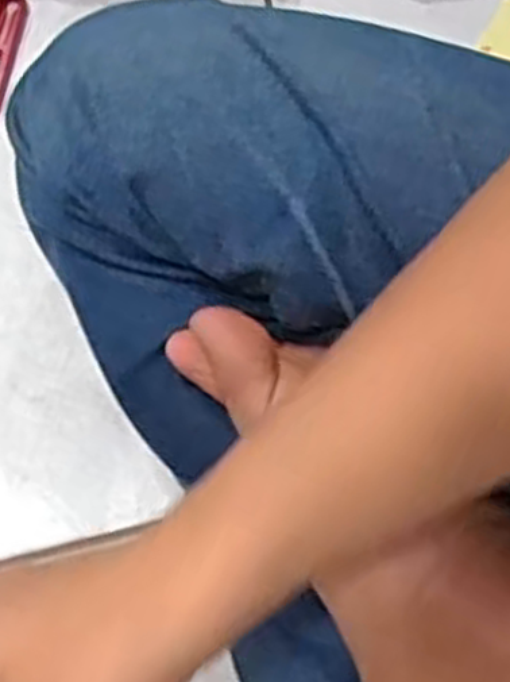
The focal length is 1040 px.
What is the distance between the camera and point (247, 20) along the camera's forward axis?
1.399ft

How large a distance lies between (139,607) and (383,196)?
0.605ft

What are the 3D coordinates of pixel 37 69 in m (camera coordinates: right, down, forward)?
(-0.098, -0.122, 0.453)

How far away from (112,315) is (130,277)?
0.021 meters

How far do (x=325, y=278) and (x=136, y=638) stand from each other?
157 mm

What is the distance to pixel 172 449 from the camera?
1.487 feet

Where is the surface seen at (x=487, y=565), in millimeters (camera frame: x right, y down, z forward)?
(84, 80, 389)

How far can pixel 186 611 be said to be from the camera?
1.051 feet

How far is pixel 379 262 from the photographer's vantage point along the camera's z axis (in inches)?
16.10

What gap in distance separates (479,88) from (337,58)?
0.061 meters

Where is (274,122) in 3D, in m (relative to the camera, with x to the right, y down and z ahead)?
(0.008, -0.088, 0.415)

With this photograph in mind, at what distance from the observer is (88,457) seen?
530mm

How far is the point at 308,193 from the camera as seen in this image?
1.328ft

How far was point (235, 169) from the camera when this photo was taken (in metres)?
0.413

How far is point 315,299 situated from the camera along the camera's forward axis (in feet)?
1.349

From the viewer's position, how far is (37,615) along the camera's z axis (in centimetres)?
31.7

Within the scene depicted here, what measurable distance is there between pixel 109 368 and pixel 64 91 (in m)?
0.123

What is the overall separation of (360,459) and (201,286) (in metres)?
0.136
